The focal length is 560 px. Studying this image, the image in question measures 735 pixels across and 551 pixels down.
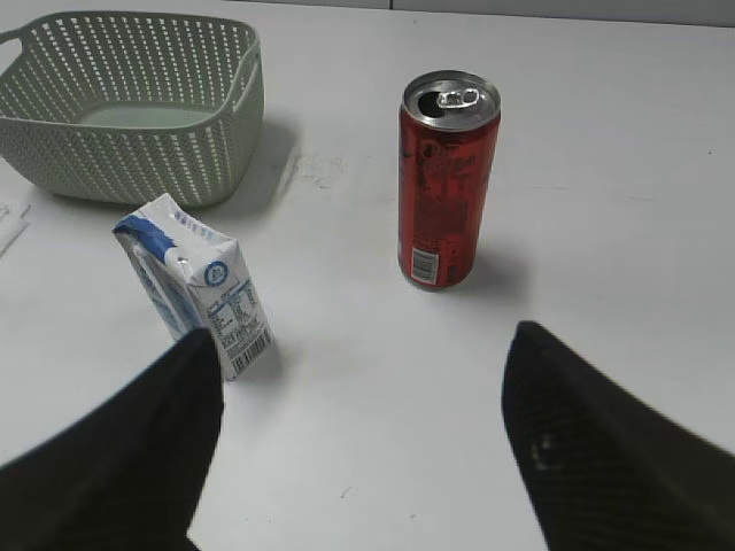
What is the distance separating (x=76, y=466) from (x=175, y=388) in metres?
0.022

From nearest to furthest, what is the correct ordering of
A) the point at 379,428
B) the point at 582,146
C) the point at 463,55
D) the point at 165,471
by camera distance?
the point at 165,471
the point at 379,428
the point at 582,146
the point at 463,55

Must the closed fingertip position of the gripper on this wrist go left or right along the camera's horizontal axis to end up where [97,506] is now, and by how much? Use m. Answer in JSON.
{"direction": "left", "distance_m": 0.030}

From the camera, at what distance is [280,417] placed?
13.67 inches

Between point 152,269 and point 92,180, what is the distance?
163mm

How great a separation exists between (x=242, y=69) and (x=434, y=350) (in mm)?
251

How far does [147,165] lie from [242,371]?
16.5cm

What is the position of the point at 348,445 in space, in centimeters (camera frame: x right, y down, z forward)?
(-1.3, 11.3, 33.4)

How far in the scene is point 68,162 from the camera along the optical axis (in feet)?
1.364

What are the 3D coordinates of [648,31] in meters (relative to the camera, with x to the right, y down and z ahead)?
(0.296, -0.237, 0.604)

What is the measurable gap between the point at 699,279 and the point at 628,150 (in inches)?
5.47

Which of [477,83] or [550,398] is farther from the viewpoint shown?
[477,83]

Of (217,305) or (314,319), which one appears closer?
(217,305)

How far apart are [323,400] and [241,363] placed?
5.7cm

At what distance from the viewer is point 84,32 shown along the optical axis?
50.1 cm

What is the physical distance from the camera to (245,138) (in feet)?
1.455

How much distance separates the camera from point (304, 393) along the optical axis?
0.356 metres

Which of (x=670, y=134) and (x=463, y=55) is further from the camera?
(x=463, y=55)

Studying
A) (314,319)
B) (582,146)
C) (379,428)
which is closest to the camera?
(379,428)

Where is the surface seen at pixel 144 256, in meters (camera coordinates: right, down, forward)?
(-0.124, 0.001, 0.310)

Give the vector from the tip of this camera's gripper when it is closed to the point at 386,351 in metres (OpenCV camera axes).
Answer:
(0.012, 0.039, 0.251)

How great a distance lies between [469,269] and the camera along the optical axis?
1.319ft

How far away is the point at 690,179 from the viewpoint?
46.1cm

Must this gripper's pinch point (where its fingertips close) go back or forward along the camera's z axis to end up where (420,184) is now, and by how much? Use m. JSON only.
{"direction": "forward", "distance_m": 0.208}

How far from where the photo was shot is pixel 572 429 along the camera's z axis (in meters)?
0.091

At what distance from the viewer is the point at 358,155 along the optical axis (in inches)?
19.67

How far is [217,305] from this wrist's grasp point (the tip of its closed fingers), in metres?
0.206
